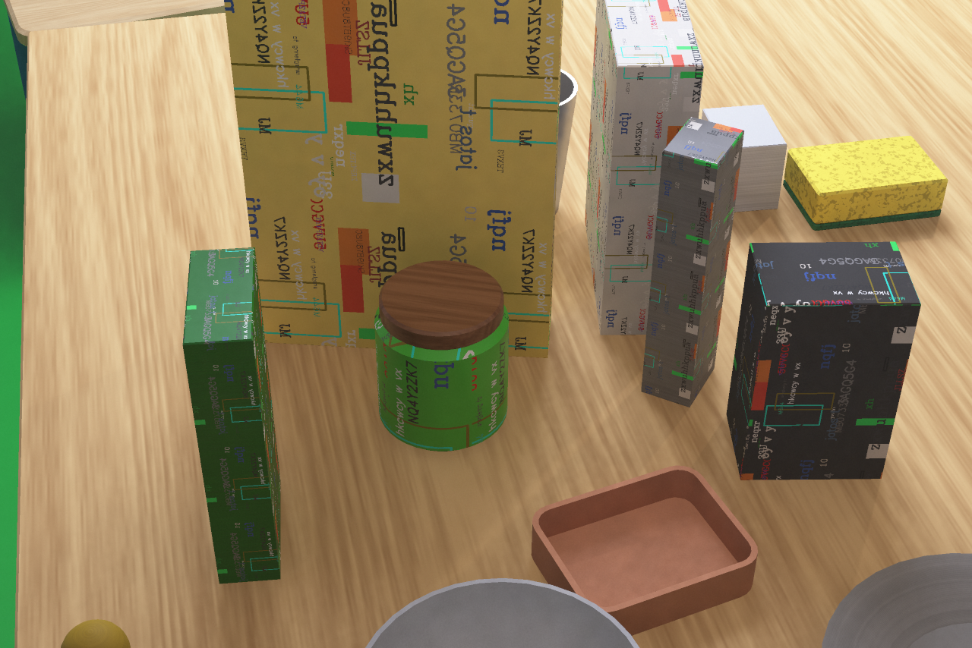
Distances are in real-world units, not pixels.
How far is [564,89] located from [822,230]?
0.24m

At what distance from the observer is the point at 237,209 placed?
1.26 m

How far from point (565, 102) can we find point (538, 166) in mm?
184

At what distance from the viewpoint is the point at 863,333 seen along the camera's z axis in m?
0.93

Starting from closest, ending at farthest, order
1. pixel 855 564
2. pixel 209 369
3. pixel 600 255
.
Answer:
pixel 209 369, pixel 855 564, pixel 600 255

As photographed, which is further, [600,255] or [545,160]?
[600,255]

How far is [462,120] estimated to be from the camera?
3.252 ft

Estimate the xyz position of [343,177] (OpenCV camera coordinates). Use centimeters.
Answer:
(-9.7, -9.9, 102.6)

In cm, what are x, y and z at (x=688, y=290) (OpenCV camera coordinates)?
(13.5, -2.3, 100.8)

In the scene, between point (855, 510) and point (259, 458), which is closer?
point (259, 458)

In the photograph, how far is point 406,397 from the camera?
1.00 m

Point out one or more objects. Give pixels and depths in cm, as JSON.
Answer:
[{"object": "jar", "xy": [442, 355], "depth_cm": 97.4}, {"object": "box", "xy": [820, 359], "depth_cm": 94.5}]

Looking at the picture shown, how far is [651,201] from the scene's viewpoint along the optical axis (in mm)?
1058

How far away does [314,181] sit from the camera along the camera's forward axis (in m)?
1.03

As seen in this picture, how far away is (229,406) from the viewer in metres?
0.85

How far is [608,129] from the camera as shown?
1053 mm

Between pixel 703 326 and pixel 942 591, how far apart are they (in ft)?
0.77

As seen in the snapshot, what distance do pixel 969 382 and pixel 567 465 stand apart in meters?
0.31
